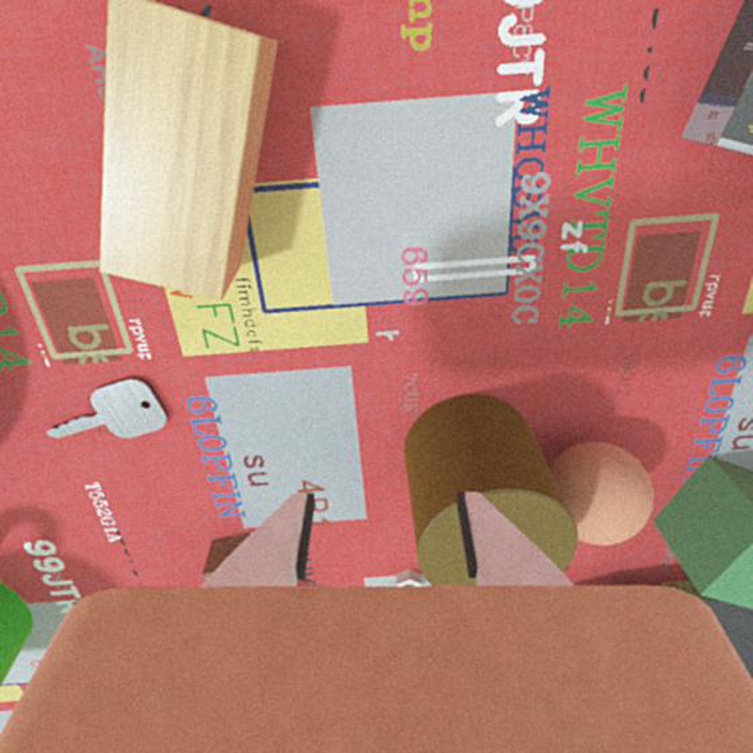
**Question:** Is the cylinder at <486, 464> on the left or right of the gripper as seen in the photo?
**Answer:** Right, I think.

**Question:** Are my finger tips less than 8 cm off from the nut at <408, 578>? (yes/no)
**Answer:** No

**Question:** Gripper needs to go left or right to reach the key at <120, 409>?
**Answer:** My answer: left.

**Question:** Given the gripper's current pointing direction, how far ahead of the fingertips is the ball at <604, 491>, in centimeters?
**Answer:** 5.0 cm forward.

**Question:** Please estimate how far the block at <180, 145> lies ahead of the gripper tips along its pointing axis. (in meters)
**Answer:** Roughly 0.049 m ahead of the tips.

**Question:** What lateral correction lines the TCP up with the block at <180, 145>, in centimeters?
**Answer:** 5.5 cm to the left, more or less.

